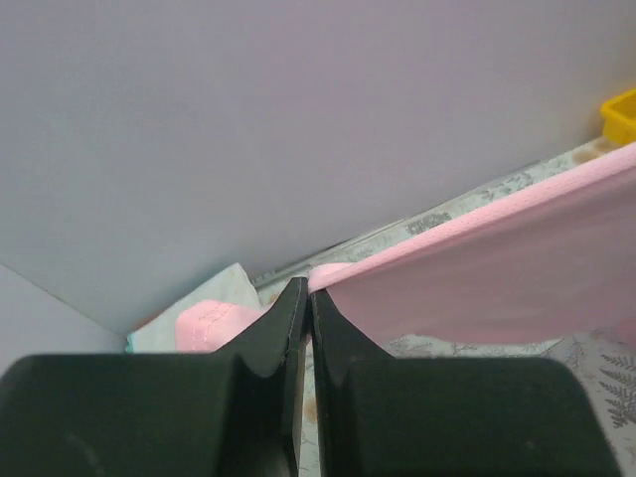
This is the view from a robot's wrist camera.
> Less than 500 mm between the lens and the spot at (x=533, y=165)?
no
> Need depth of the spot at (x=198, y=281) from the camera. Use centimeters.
approximately 68.7 cm
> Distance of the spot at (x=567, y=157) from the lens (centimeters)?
approximately 69.0 cm
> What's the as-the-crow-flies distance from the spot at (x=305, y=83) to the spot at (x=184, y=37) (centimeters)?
approximately 15.0 cm
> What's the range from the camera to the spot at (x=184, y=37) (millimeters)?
approximately 405 mm
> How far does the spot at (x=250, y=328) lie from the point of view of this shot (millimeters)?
approximately 95 mm
